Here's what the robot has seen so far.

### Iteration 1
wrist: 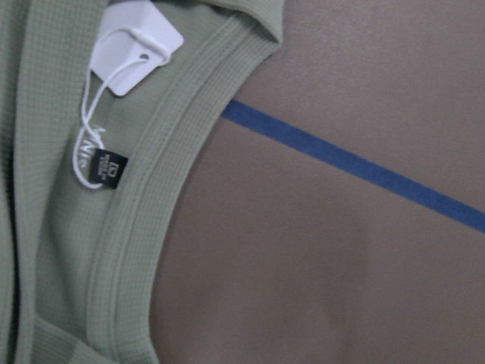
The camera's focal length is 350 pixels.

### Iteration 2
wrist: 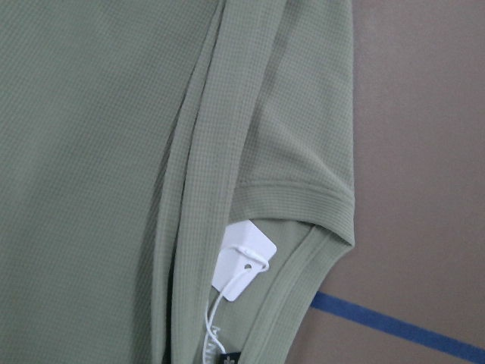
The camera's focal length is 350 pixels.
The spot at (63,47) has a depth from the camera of 19.0 centimeters.
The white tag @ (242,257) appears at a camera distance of 19.6 centimeters.
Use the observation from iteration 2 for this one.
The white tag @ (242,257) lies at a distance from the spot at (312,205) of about 4.9 centimeters.
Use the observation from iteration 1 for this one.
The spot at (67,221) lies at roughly 15.1 centimeters from the camera.
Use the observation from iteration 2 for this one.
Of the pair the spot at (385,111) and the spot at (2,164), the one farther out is the spot at (385,111).
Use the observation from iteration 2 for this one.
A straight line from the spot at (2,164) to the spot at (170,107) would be 9.1 centimeters long.
